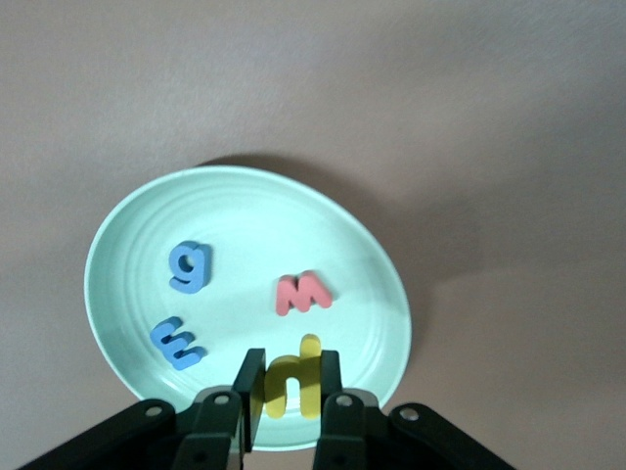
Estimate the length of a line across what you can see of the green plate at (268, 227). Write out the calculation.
Actual span ≈ 19.0 cm
Edge pixels: (85, 291), (401, 283)
Span in pixels = √((401 − 85)² + (291 − 283)²) = 316 px
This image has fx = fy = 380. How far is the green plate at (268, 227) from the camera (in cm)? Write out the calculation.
Distance from the camera = focal length × actual span ÷ span in pixels = 380 × 19.0 ÷ 316 = 22.8 cm
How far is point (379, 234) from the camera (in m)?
0.22
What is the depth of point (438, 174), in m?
0.21
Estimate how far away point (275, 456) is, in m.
0.31
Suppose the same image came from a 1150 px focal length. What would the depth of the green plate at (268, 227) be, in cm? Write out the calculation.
Distance from the camera = focal length × actual span ÷ span in pixels = 1150 × 19.0 ÷ 316 = 69.1 cm
